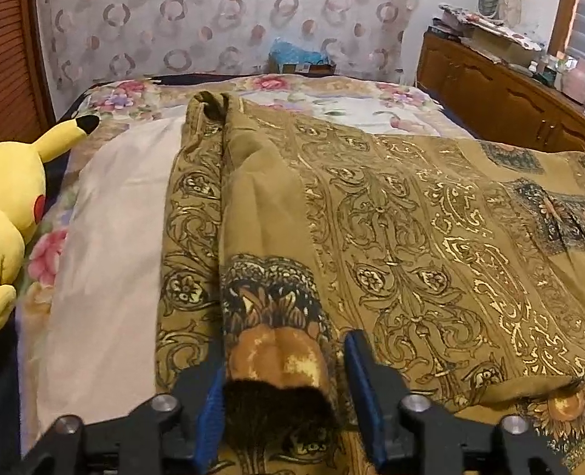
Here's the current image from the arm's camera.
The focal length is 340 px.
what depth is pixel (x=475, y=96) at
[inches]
About 62.3 inches
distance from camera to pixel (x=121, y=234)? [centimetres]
About 16.4 centimetres
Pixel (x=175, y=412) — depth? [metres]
About 0.072 metres
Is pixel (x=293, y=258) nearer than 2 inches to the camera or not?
No
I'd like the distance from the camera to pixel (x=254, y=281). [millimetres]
About 118 millimetres
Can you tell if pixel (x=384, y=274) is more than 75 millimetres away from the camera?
Yes
